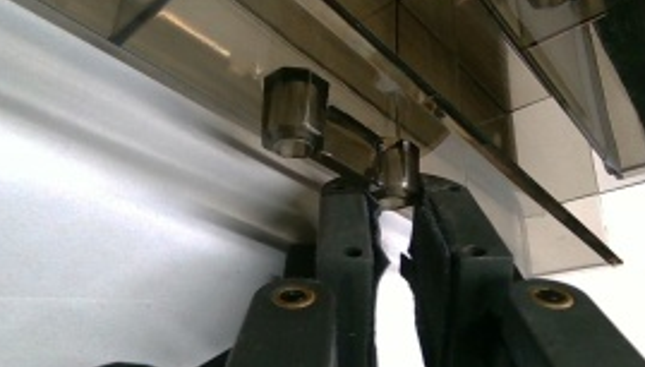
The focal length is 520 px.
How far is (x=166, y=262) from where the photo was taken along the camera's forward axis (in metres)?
0.08

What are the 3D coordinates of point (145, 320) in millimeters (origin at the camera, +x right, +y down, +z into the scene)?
(-25, 19, 73)

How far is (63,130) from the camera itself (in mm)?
73

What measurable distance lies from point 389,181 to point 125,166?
0.05 m

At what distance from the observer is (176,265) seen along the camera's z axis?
7.9cm

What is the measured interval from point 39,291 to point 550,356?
0.06m

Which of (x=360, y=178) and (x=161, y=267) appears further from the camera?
(x=360, y=178)

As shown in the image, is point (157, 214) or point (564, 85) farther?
point (564, 85)

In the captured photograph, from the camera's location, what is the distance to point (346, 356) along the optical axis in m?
0.08

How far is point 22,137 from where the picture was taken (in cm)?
6.9

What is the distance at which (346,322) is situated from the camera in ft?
0.25

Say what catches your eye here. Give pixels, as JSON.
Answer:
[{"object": "box", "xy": [423, 10]}]

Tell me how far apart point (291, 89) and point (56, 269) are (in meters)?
0.04

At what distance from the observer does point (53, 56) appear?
0.238 feet

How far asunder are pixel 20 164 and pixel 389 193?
0.195 feet

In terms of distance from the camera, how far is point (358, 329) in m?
0.08

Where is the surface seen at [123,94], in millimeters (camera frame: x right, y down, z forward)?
(-27, -12, 73)
